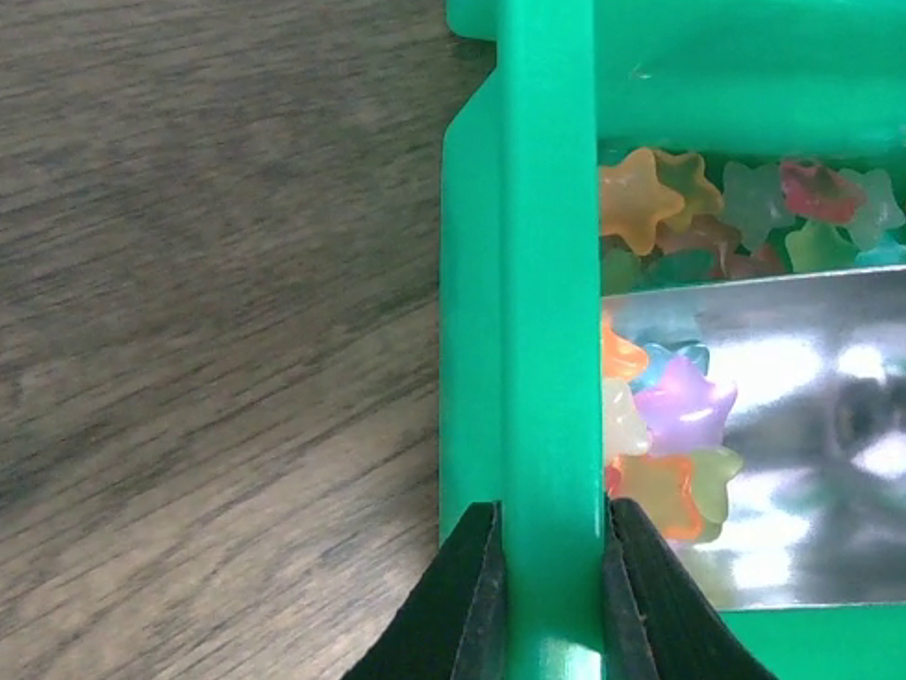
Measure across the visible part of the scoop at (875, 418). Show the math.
Physical span ≈ 6.0 cm
Endpoints: (862, 269), (893, 603)
Span in the image = √((893 − 862)² + (603 − 269)²) = 335 px
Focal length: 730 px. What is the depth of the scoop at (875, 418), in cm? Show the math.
Distance = focal length × physical span / span in the image = 730 × 6.0 / 335 = 13.1 cm
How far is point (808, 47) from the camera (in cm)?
10.6
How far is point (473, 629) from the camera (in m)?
0.062
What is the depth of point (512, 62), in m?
0.076
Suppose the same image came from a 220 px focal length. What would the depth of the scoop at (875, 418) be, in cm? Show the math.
Distance = focal length × physical span / span in the image = 220 × 6.0 / 335 = 3.9 cm
